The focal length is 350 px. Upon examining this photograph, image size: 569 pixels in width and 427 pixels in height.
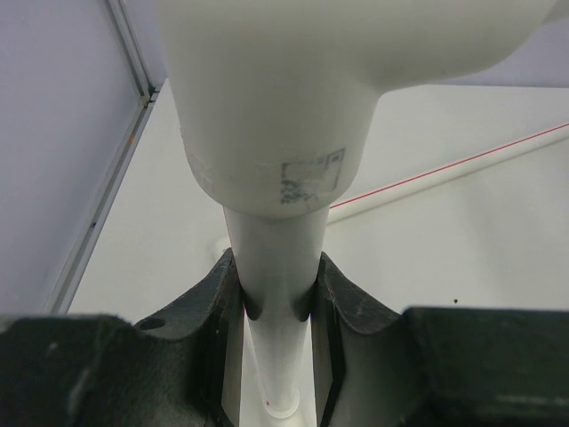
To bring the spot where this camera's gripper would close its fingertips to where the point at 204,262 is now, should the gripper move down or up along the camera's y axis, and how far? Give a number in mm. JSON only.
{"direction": "down", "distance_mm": 42}

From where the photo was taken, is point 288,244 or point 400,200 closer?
point 288,244

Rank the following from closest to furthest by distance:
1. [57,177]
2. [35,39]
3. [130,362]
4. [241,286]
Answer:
[130,362]
[241,286]
[35,39]
[57,177]

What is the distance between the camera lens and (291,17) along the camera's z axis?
0.048 m

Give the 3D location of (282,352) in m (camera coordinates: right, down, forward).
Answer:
(-0.001, 0.061, 0.155)

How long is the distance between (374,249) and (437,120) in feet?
0.964

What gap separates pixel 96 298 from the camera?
1.381ft

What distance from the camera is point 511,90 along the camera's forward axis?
0.651 meters

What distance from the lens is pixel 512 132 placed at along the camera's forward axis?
58.1cm

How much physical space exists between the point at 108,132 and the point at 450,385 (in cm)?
66.5

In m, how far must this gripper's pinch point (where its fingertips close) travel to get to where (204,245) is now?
0.330

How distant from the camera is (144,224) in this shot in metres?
0.483

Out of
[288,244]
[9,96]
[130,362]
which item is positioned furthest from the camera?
[9,96]

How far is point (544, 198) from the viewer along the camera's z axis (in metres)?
0.499

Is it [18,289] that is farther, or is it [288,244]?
[18,289]

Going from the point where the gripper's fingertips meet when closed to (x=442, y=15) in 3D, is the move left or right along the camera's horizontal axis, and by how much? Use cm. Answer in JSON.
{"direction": "right", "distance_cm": 2.5}

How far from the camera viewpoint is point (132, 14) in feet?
1.921

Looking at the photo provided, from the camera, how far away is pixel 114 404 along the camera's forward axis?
0.038 m

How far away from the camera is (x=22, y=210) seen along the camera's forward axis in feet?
1.377

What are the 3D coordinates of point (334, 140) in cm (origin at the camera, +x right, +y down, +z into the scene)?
(0.9, -1.4, 6.5)

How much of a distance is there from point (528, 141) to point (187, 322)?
63.5 cm

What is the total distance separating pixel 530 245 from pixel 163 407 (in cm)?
52.8

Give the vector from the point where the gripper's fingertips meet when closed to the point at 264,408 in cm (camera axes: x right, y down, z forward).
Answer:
(-1.8, 17.7, 20.1)

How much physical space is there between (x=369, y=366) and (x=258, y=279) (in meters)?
0.061

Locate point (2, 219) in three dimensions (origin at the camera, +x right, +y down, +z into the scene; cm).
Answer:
(-32.2, 0.4, 39.2)

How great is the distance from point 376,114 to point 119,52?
1.530 ft
